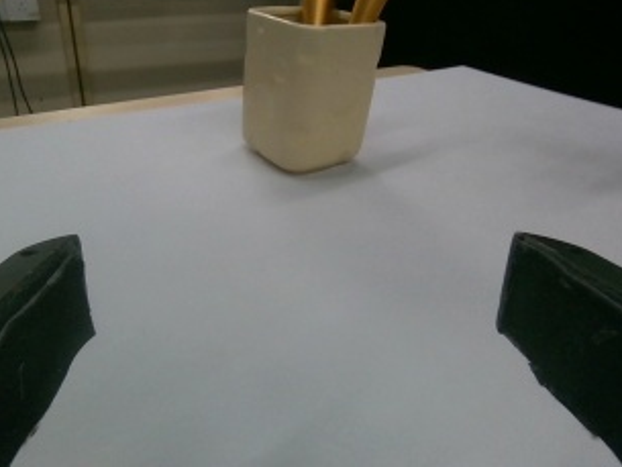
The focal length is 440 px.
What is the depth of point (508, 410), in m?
0.18
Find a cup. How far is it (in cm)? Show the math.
Position in the image: (311, 86)
Endpoints: (298, 173), (315, 27)
Apparent span = √((315 - 298)² + (173 - 27)²) = 147 px
Actual span ≈ 10.2 cm
Distance = focal length · actual span / apparent span = 440 · 10.2 / 147 = 30.5 cm
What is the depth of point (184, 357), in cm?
19.1
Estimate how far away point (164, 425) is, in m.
0.16
